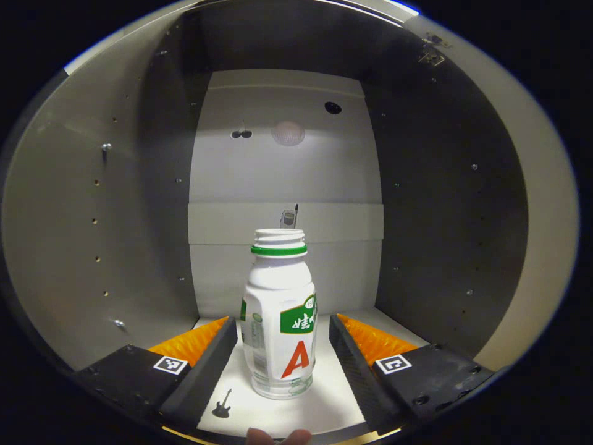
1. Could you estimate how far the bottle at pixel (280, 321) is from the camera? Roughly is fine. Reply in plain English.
The range from the camera to the bottle at pixel (280, 321) is 11 cm.
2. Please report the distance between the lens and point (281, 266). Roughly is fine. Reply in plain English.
Along the camera's viewing axis, point (281, 266) is 12 cm out.
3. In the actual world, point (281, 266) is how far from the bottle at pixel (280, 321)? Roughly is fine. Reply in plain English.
The direct distance between point (281, 266) and the bottle at pixel (280, 321) works out to 4 cm.
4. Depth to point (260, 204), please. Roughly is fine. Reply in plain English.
From the viewpoint of this photo, point (260, 204) is 29 cm away.
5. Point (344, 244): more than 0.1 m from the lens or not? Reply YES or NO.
YES.
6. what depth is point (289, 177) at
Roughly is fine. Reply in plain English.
Seen from the camera, point (289, 177) lies at a depth of 30 cm.
